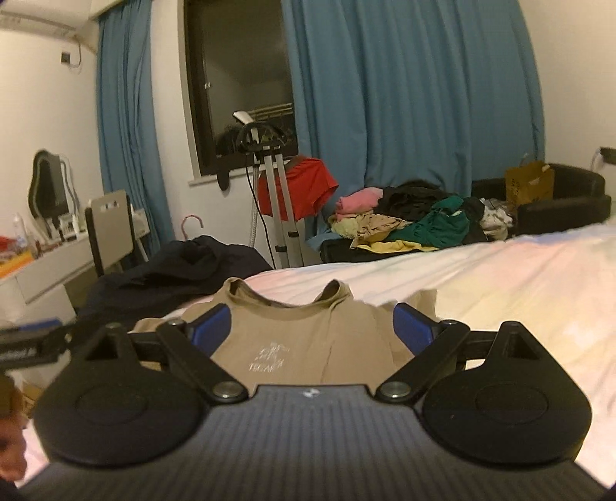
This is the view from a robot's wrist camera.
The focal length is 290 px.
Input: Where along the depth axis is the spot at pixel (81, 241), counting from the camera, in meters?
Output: 1.047 m
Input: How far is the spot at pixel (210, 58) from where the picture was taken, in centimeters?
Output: 157.9 cm
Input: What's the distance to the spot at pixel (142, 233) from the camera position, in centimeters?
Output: 157.4 cm
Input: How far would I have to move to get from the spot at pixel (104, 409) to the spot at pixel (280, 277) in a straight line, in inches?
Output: 24.8 in
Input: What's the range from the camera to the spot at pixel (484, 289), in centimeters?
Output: 47.4 cm
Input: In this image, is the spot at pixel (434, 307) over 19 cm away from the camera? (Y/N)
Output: Y
